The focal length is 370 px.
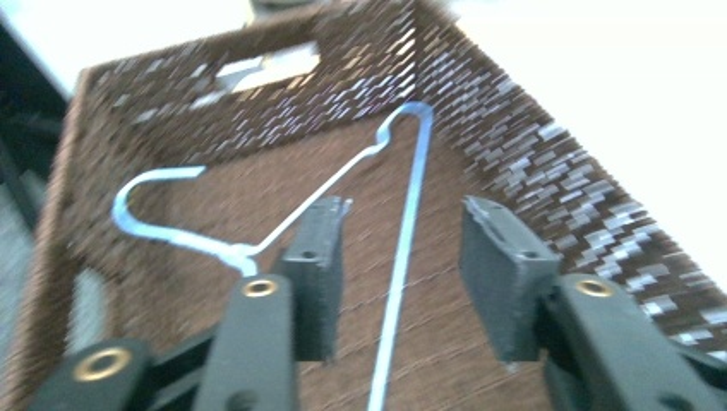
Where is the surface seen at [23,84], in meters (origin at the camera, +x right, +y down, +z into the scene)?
(-0.893, -0.317, 0.969)

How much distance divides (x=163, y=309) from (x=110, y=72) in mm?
174

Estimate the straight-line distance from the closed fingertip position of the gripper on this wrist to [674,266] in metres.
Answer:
0.128

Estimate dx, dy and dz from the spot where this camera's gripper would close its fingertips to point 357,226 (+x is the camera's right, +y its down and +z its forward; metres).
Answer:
(-0.015, 0.009, 0.182)

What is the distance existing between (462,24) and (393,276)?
0.601 feet

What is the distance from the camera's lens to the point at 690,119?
340 millimetres

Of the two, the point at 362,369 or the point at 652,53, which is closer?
the point at 362,369

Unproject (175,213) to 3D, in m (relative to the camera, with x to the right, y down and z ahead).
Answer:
(-0.162, 0.006, 0.320)

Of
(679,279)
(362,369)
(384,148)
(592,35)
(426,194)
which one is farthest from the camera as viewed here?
(592,35)

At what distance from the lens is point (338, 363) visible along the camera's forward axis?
9.33 inches

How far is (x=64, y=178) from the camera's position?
198 millimetres

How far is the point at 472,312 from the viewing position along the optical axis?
24.8 centimetres

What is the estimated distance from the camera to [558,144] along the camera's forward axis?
0.200 m

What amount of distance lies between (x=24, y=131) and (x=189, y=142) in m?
1.031

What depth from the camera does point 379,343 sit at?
0.242 meters

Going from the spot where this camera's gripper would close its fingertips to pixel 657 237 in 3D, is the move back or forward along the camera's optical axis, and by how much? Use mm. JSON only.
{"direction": "forward", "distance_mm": 45}

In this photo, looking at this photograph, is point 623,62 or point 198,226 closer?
point 198,226

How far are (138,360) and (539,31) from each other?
51.2 centimetres

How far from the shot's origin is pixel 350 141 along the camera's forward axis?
0.354 metres

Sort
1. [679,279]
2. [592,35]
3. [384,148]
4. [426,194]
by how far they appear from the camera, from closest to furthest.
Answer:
[679,279] < [426,194] < [384,148] < [592,35]

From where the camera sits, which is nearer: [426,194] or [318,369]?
[318,369]

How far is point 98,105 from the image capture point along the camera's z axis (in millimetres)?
257

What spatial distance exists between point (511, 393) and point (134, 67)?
336mm

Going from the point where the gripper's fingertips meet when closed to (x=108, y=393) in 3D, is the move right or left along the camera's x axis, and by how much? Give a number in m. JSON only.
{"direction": "left", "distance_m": 0.044}

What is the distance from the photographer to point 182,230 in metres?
0.308

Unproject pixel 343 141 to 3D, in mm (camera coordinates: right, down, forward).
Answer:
(-19, -61, 355)
